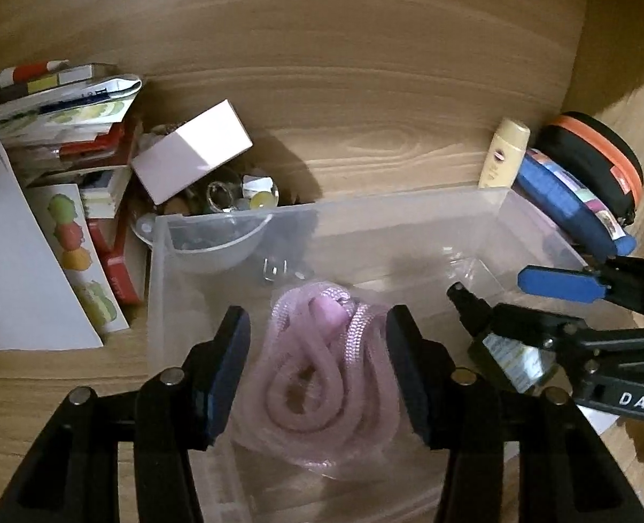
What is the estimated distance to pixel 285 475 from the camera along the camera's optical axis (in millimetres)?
144

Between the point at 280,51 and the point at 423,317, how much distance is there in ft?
0.749

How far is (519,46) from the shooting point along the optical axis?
259 mm

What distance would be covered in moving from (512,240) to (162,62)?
30.5cm

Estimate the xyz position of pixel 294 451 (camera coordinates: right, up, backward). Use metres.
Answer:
(-0.012, -0.089, -0.134)

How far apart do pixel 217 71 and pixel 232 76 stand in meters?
0.013

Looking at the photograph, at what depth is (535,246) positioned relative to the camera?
21.4cm

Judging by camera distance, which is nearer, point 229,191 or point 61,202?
point 61,202

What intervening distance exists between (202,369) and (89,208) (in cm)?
12.2

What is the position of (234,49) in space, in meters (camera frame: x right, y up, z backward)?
(-0.065, 0.156, -0.200)

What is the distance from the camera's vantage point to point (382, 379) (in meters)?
0.163

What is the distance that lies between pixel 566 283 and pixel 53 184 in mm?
292

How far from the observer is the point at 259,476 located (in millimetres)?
142

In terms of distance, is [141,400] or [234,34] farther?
[234,34]

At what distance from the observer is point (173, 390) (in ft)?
0.234

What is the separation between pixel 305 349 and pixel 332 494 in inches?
3.24

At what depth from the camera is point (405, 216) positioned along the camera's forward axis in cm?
21.3

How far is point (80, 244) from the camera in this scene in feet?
0.482

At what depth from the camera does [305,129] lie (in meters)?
0.267

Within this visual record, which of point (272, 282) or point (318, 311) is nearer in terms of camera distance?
point (318, 311)

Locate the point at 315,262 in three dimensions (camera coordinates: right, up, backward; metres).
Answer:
(-0.005, -0.001, -0.221)

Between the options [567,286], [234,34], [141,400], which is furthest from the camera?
[234,34]

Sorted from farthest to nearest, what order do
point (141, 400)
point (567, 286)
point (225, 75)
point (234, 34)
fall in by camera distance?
point (225, 75)
point (234, 34)
point (567, 286)
point (141, 400)
